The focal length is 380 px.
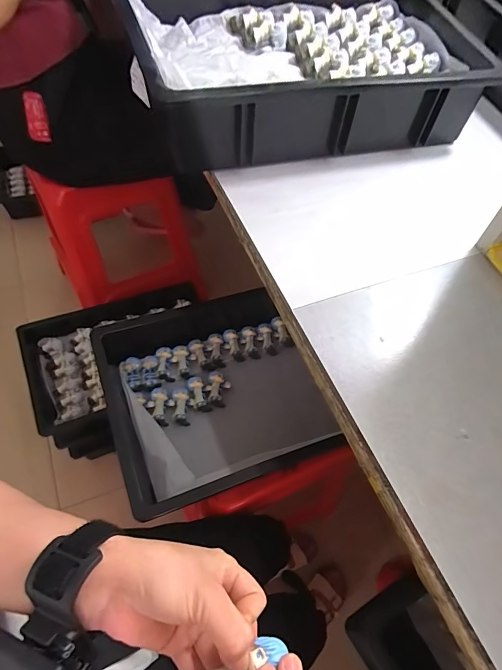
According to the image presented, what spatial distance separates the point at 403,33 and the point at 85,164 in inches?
26.19

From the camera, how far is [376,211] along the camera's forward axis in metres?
0.503

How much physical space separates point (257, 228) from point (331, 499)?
0.743 metres

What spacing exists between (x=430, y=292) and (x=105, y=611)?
42.0 cm

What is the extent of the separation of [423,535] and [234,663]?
0.572ft

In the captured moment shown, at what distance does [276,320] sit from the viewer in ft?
2.366

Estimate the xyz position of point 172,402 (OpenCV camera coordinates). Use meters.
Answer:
(-0.124, 0.121, 0.630)

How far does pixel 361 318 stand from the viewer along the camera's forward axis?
40.2cm

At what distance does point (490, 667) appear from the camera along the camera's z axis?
22.0 centimetres

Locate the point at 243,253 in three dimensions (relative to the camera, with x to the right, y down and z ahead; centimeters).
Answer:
(-1.4, -25.9, 141.7)

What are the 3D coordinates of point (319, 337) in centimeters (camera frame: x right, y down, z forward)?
(7.2, 0.8, 38.3)

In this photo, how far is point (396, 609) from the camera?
0.393 m

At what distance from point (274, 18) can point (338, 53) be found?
0.354ft

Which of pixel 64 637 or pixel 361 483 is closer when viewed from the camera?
pixel 64 637

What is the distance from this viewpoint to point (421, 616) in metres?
0.462

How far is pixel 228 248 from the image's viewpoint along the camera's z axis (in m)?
1.400

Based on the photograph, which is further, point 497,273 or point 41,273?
point 41,273

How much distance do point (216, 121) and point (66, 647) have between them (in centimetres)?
48.3

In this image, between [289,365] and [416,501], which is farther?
[289,365]

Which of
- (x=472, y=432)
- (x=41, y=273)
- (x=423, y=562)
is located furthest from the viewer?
(x=41, y=273)

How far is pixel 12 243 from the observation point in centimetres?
162.8

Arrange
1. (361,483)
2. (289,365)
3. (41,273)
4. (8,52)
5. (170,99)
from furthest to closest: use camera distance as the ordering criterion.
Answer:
(41,273) > (361,483) > (8,52) > (289,365) > (170,99)

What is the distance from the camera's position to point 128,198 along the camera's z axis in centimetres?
105.4
